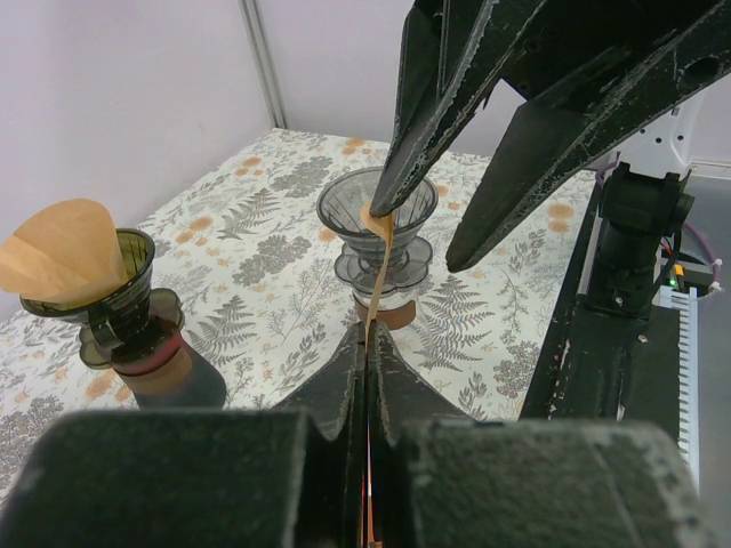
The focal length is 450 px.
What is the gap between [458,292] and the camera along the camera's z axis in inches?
23.05

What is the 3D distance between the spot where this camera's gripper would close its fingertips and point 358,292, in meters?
0.27

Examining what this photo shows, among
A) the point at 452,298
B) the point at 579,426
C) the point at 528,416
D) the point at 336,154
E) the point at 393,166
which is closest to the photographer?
the point at 579,426

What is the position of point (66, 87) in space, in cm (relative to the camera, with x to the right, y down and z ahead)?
(-45.5, -28.0, 66.0)

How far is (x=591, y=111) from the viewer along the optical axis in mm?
123

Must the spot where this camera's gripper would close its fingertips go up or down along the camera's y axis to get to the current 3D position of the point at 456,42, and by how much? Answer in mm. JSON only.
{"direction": "up", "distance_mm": 89}

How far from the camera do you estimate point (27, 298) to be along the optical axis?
0.32m

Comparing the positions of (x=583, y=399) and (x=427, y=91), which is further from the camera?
(x=583, y=399)

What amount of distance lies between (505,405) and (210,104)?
79.8 cm

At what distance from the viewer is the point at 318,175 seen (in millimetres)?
856

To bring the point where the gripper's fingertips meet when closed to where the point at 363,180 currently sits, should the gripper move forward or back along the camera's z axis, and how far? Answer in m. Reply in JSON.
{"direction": "forward", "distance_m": 0.278}

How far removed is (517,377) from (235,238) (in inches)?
19.19

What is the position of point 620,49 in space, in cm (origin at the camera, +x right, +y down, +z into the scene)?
(7.1, -6.5, 12.7)

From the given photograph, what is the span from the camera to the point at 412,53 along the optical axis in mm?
148

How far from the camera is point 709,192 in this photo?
0.68 meters

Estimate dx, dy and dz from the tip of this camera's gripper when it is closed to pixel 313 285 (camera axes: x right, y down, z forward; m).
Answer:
(-0.080, -0.005, 0.479)

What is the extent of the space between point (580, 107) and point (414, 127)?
0.159ft

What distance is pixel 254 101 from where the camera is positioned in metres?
1.00

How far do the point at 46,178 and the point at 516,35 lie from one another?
0.77 metres

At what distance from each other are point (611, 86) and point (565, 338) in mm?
438

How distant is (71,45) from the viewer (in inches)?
25.70

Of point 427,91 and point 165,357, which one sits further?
point 165,357

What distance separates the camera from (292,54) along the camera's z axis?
3.135 feet

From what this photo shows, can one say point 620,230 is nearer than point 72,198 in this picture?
Yes

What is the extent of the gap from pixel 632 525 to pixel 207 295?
661mm

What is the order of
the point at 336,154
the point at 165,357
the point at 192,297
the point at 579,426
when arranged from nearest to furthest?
the point at 579,426 → the point at 165,357 → the point at 192,297 → the point at 336,154

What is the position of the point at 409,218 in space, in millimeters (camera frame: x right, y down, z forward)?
(33, -51, 405)
